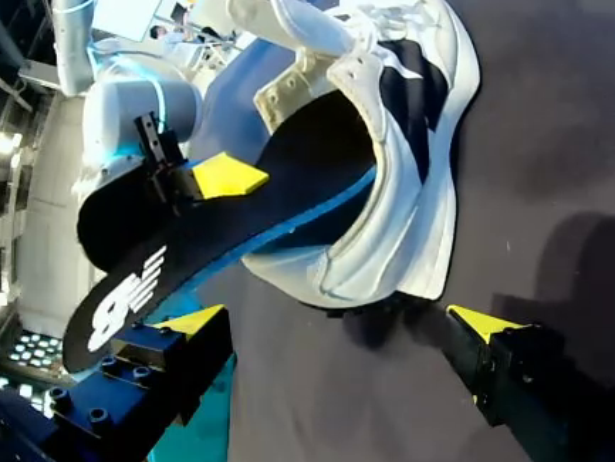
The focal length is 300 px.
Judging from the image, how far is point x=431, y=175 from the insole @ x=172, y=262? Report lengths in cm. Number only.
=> 14.7
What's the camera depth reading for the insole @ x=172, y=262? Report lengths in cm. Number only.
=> 11.8
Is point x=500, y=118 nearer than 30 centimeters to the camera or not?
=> yes
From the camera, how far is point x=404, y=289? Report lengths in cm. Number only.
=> 17.6
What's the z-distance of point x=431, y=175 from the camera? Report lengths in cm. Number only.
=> 16.7
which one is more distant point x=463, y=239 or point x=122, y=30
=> point x=122, y=30
